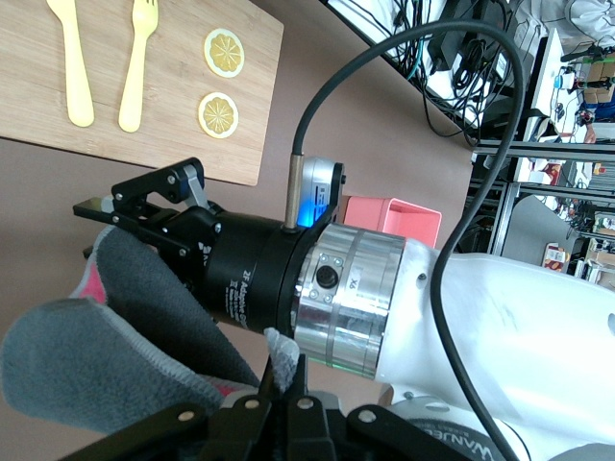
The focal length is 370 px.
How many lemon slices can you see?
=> There are two lemon slices.
Find the distance between the grey cloth at pixel [106, 356] and the camera. In cm, please.
=> 16.1 centimetres
Along the viewing direction, how far away is the point at [164, 84] (cm)?
=> 44.2 centimetres
Depth of the point at [389, 333] from the viewer (cm)?
=> 19.5 centimetres
What's the camera's distance to the point at [554, 120] (cm)?
=> 183.6 centimetres
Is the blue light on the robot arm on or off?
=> The blue light is on.
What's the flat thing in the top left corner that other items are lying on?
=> a wooden board
